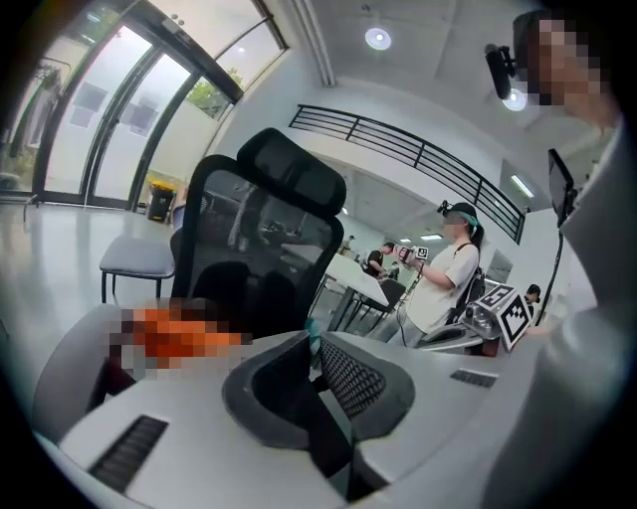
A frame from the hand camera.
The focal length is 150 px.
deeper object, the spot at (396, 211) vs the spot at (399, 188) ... spot at (396, 211)
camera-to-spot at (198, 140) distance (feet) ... 6.0
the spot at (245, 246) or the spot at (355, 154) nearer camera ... spot at (245, 246)
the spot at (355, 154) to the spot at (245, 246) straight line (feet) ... 10.1
